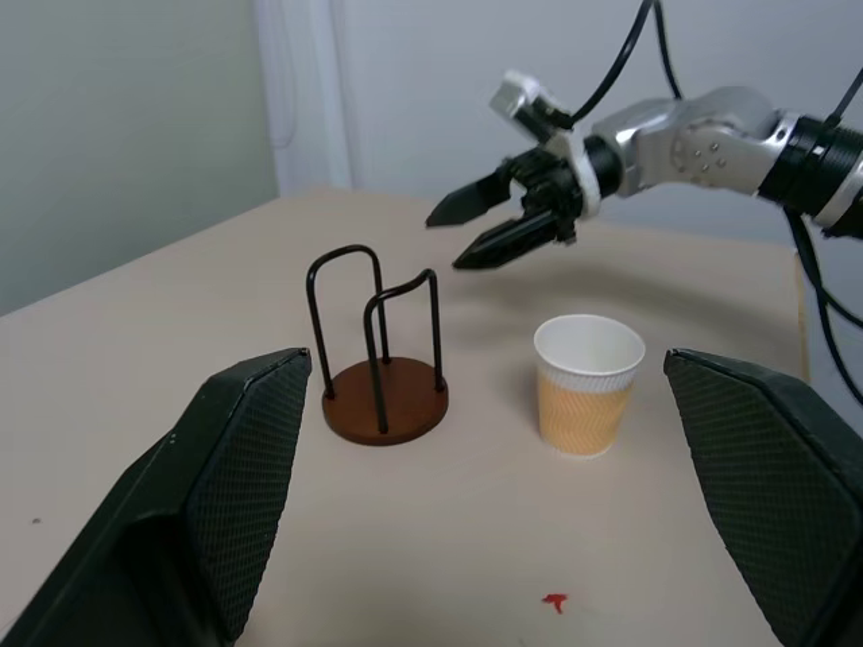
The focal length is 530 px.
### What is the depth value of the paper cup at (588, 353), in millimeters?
Roughly 374 mm

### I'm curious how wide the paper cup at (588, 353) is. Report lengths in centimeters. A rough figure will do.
Roughly 6 cm

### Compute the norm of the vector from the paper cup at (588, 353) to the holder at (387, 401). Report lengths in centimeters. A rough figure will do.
Roughly 15 cm

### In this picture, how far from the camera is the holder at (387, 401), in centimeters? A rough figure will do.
Roughly 41 cm

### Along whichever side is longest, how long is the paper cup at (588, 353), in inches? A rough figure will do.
Roughly 4 in

